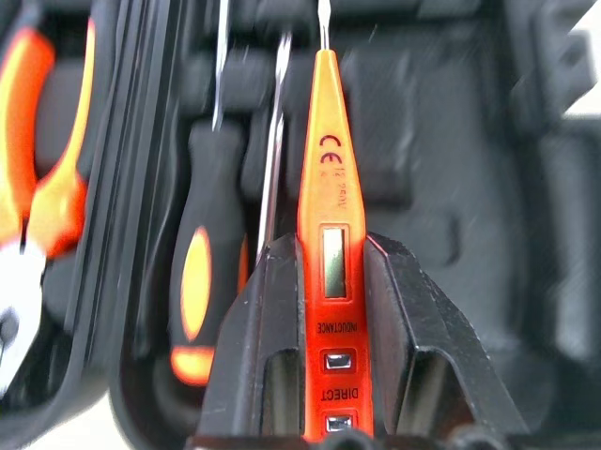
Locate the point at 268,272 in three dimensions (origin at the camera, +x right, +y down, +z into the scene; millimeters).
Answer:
(-7, 10, 78)

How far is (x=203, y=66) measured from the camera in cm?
13.1

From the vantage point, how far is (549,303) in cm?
10.0

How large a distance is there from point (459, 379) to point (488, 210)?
79 millimetres

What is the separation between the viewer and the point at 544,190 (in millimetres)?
107

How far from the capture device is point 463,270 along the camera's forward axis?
11.6cm

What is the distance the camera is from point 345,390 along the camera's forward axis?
87 mm

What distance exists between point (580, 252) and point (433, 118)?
2.44 inches

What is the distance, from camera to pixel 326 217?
92 millimetres

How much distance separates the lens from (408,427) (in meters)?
0.064

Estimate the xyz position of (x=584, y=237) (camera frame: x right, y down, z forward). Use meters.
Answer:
(0.077, 0.003, 0.099)

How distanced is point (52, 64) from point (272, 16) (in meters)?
0.089

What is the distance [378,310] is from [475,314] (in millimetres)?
53

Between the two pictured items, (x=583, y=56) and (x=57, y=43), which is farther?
(x=57, y=43)

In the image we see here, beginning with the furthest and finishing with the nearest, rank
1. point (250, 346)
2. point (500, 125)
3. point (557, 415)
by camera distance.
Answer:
point (500, 125) → point (557, 415) → point (250, 346)

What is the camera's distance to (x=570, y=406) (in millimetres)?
95

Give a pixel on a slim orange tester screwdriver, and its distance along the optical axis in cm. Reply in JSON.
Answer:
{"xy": [329, 225], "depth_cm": 9.1}
